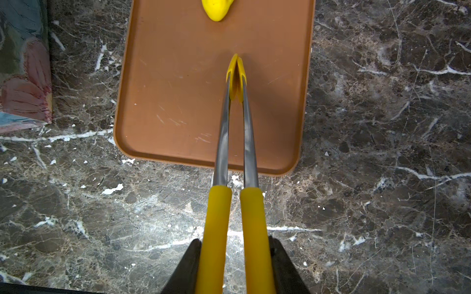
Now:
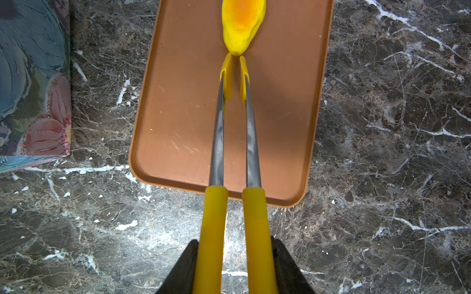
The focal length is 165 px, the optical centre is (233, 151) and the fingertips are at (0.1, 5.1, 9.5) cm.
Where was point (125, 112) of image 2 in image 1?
[104, 77]
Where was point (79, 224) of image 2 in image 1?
[67, 191]
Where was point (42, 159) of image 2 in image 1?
[21, 122]
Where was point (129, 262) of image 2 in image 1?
[117, 225]
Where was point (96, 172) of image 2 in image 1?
[79, 138]
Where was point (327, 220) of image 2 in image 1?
[321, 174]
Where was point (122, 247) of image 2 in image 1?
[109, 211]
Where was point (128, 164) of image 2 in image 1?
[111, 130]
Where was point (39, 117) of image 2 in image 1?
[15, 76]
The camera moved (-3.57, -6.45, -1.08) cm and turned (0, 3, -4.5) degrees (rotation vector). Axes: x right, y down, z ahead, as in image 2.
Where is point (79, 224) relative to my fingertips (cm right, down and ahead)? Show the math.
Same point in image 1: (67, 191)
Lens distortion: small
Without the rotation = (67, 191) rotated by (0, -3, 4.5) degrees = (46, 179)
Parallax in y = 179 - 224 = -45 px
Pixels from centre = 179 - 151 = 28 px
Depth = (focal length · move down - pixels from centre · move ahead) / parallax = (165 · (-6.45) - 28 · (-1.08)) / (-45) = (-1064.25 - (-30.24)) / (-45) = -1034.01 / (-45) = 23.0 cm
Right of the camera ≈ -21.4 cm
Down from the camera ≈ 9.5 cm
From the fingertips = (right, down, depth) - fingertips = (-21.4, 9.5, 23.0) - (0.1, 5.1, 9.5) = (-21.5, 4.4, 13.5) cm
Between the fingers? no
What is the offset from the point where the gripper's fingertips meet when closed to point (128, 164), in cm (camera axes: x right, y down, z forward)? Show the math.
Same point in image 1: (111, 130)
Lens distortion: small
Without the rotation = (111, 130) rotated by (0, -3, 4.5) degrees = (99, 119)
Parallax in y = 119 - 164 = -45 px
Pixels from centre = 119 - 151 = -32 px
Depth = (focal length · move down - pixels from centre · move ahead) / parallax = (165 · (-6.45) - (-32) · (-1.08)) / (-45) = (-1064.25 - 34.56) / (-45) = -1098.81 / (-45) = 24.4 cm
Right of the camera = (x - centre x) · depth / focal length = (128 - 233) · 24.4 / 165 = -15.5 cm
Down from the camera = (y - centre y) · depth / focal length = (164 - 151) · 24.4 / 165 = 1.9 cm
From the fingertips = (right, down, depth) - fingertips = (-15.5, 1.9, 24.4) - (0.1, 5.1, 9.5) = (-15.6, -3.2, 14.9) cm
Between the fingers? no
